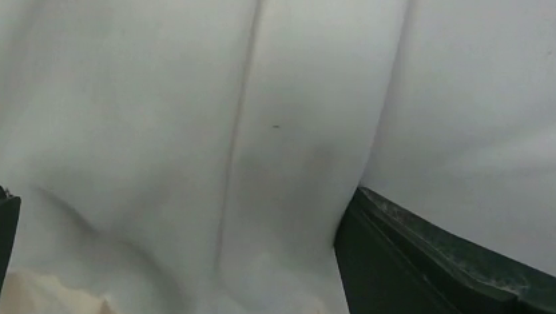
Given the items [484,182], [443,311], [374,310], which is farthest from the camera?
[484,182]

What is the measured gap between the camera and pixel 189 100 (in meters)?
0.140

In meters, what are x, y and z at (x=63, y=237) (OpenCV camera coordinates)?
(-0.063, 0.024, 0.164)

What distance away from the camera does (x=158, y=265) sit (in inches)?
6.33

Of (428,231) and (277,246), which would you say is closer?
(428,231)

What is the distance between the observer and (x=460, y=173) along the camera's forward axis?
16.1cm

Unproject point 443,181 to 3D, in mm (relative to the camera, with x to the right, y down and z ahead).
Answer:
(42, 6, 162)

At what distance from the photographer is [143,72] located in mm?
140

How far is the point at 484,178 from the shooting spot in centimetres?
16.2

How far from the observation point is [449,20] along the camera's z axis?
0.469ft

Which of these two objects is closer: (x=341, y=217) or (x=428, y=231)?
(x=428, y=231)

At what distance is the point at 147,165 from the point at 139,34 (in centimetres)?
3.3

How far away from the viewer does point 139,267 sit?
6.48 inches

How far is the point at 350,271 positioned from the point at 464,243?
0.038 metres

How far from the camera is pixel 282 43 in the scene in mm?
133

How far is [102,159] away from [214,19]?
48 millimetres

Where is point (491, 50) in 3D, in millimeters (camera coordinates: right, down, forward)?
(50, -26, 147)

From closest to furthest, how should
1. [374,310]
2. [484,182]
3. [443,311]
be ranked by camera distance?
[443,311] < [374,310] < [484,182]

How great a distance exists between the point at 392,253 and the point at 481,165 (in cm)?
5.7

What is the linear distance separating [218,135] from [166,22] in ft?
0.100

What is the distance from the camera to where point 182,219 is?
15.2 centimetres

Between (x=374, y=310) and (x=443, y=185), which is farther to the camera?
(x=443, y=185)
